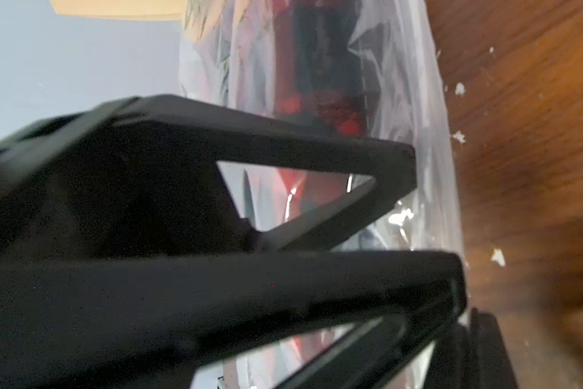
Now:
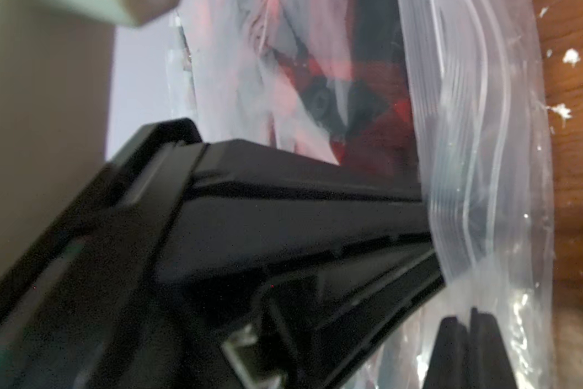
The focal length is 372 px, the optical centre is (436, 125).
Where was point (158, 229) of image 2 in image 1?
moved
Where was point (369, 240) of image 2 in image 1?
moved
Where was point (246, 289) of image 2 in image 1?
moved
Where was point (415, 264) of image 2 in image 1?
moved
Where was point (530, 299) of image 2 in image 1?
hidden
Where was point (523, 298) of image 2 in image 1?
hidden
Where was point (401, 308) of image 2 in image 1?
moved
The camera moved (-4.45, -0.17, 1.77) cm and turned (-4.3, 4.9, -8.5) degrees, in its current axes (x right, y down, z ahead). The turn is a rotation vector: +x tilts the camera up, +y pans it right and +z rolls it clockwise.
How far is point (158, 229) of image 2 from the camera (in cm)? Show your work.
In image 1: it moved, so can't triangulate
Estimated depth ≈ 8.4 cm
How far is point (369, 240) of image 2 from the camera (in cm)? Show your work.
In image 1: it moved, so can't triangulate
Estimated depth ≈ 10.9 cm
